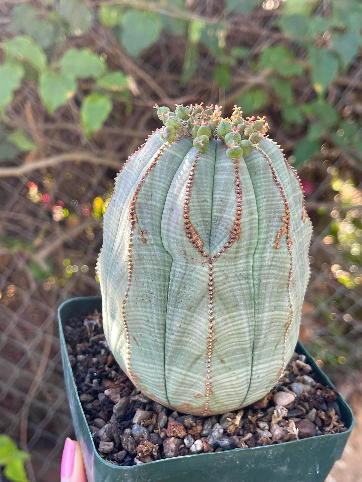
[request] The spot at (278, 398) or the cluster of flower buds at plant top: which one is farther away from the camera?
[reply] The spot at (278, 398).
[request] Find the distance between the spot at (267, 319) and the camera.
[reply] Approx. 7.7 inches.
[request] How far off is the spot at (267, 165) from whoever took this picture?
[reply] Approx. 7.4 inches.
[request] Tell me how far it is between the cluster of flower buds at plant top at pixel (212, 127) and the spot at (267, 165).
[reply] Approx. 0.9 inches.
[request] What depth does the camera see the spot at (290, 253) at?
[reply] Approx. 7.5 inches.
